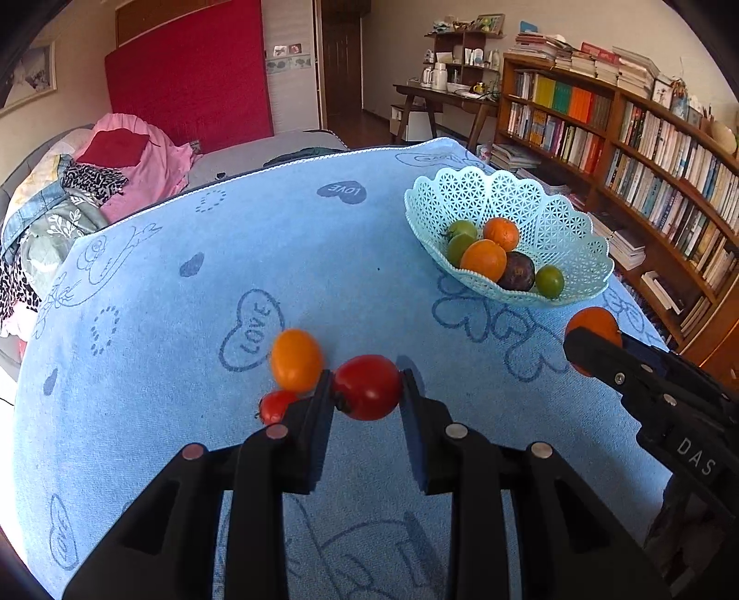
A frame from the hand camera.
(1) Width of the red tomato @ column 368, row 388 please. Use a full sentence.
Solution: To fit around the red tomato @ column 368, row 388, the fingers should spread 2.7 cm.
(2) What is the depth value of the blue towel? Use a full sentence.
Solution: The camera sees the blue towel at a depth of 22.6 cm.
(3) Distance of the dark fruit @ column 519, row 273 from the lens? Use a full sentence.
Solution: Along the camera's viewing axis, the dark fruit @ column 519, row 273 is 22.4 cm out.
